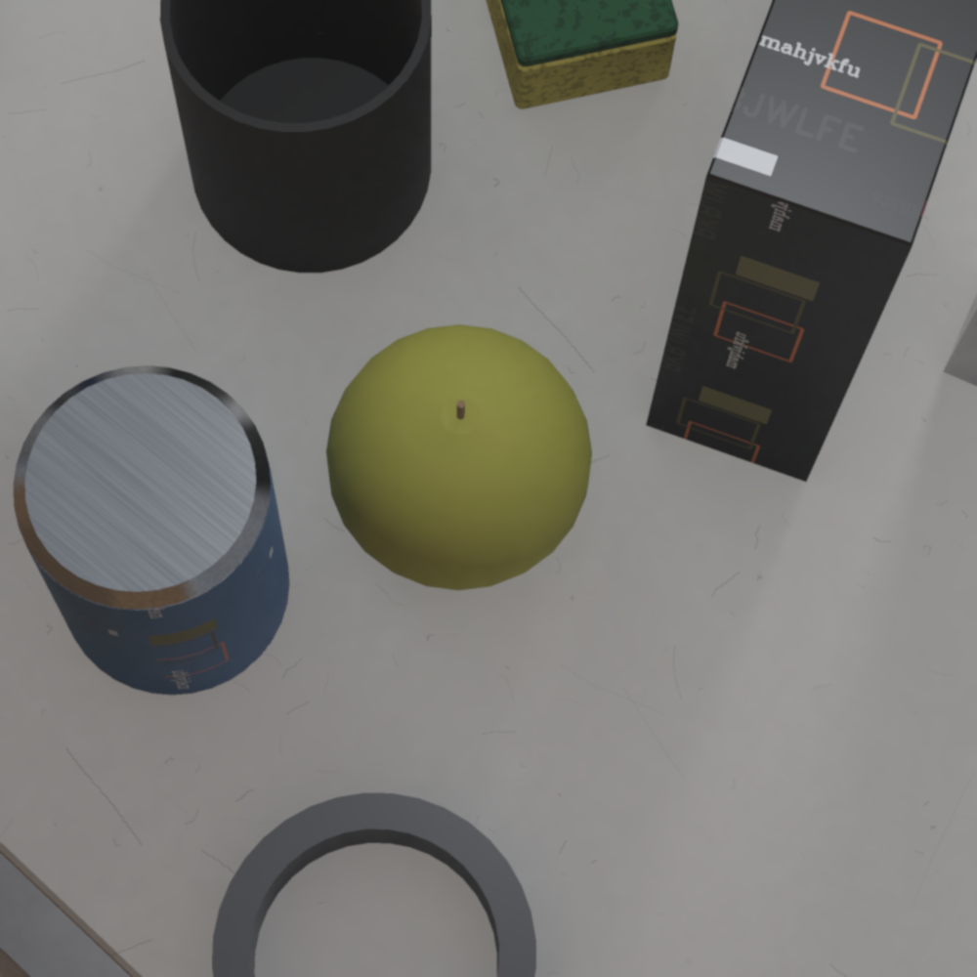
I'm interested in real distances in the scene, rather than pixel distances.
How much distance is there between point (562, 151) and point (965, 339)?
15.7 cm

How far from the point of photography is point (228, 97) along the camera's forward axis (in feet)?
2.859

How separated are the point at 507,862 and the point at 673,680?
0.088m

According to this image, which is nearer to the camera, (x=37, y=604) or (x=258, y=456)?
(x=258, y=456)

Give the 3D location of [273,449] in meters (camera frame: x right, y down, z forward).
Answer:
(-0.072, -0.013, 0.835)

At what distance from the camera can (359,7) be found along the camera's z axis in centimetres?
83.5

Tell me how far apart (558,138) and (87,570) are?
0.262m

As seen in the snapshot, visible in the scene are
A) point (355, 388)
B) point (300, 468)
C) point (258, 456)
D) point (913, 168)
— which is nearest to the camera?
point (913, 168)

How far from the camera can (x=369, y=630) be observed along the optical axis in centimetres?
81.6

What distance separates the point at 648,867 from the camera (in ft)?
2.602

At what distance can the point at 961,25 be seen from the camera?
2.205 ft

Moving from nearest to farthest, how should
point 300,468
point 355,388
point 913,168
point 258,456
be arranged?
point 913,168, point 258,456, point 355,388, point 300,468

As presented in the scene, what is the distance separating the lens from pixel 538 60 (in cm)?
84.3

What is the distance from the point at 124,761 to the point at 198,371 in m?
0.135

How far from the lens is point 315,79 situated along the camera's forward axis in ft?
2.868

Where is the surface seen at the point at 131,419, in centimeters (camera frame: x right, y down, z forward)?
(-10.3, -2.0, 72.0)

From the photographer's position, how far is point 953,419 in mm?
844

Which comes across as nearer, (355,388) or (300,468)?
(355,388)

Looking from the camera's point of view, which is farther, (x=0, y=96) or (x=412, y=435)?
(x=0, y=96)

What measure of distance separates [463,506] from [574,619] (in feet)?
0.267

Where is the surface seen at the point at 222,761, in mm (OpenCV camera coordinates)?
(-85, 88, 801)

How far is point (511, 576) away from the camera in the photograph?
786 mm

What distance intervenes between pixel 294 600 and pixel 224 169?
142 mm
